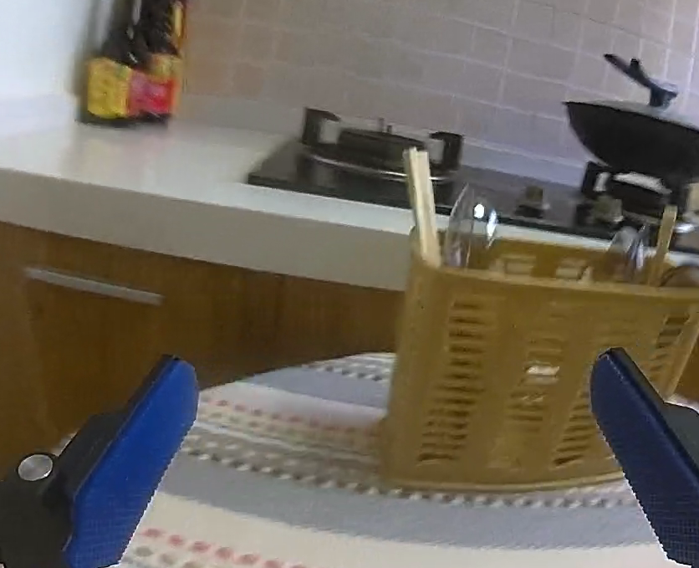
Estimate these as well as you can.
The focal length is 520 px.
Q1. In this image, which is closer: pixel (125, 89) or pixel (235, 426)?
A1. pixel (235, 426)

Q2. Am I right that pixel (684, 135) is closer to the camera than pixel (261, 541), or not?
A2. no

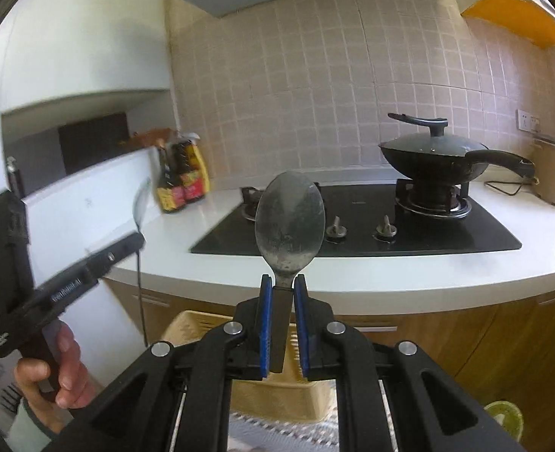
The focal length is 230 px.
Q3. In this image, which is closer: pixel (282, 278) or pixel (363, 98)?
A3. pixel (282, 278)

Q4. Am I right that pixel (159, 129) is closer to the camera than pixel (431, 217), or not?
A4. no

